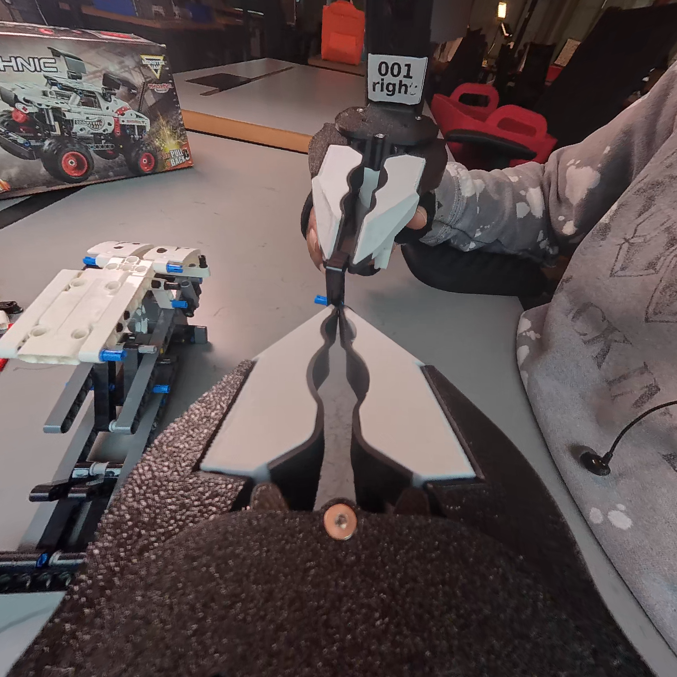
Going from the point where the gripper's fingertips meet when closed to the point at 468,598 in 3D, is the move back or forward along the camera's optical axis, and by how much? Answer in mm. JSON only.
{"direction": "back", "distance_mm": 110}

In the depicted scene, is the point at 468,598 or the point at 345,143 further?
the point at 345,143

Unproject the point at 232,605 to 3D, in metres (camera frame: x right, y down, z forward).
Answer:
(-0.016, 0.039, 0.042)

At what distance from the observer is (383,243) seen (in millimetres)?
153

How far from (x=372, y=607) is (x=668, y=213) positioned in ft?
0.933

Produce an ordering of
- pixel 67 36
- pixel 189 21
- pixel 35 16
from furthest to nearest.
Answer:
pixel 189 21, pixel 35 16, pixel 67 36

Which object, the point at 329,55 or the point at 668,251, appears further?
the point at 329,55

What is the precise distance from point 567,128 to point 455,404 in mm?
1194

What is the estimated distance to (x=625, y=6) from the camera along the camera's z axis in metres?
3.513

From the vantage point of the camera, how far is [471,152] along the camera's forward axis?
2.676 feet

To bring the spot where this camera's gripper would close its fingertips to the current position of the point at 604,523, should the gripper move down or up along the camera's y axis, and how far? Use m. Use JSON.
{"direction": "down", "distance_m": 0.126}

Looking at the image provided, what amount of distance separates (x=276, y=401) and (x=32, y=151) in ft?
1.572

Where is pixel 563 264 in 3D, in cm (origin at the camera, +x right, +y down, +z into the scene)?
(29.7, -9.7, 37.4)

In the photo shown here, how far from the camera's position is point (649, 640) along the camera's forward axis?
14.9 centimetres

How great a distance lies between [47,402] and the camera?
0.190m

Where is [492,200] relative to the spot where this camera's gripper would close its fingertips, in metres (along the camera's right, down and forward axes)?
(0.169, -0.137, 0.159)

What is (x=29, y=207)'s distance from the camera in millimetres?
336

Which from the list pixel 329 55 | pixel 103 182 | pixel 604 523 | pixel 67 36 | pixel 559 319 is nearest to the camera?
pixel 604 523

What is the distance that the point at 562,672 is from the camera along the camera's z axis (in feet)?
0.121

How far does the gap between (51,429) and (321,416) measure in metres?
0.158

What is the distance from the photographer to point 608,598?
0.520 ft

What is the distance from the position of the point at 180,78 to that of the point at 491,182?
91.4 centimetres

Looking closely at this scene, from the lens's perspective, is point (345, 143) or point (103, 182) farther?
point (103, 182)

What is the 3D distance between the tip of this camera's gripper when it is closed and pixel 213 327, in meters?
0.150

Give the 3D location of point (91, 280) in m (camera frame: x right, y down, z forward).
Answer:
(-0.129, -0.031, 0.149)

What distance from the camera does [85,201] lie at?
1.185 feet

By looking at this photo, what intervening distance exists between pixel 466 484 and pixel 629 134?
1.227ft
